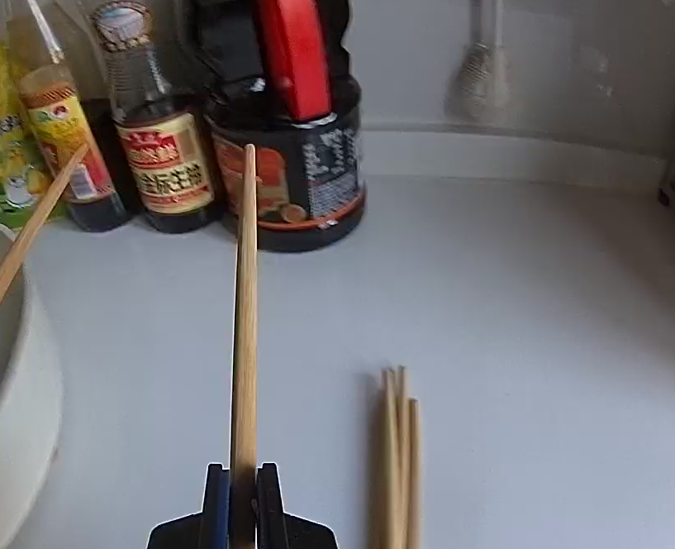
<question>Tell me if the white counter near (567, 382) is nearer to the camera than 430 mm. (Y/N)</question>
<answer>Y.</answer>
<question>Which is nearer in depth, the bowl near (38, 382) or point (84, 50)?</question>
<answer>The bowl near (38, 382).</answer>
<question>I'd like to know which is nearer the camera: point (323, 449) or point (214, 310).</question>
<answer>Point (323, 449).</answer>
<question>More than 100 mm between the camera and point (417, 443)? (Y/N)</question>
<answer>Y.</answer>
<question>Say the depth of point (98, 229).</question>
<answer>384 mm.</answer>
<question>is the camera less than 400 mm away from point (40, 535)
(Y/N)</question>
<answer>Y.</answer>
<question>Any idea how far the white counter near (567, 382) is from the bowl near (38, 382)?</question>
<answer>292 mm.</answer>
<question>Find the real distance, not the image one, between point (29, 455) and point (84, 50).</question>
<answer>270 mm.</answer>
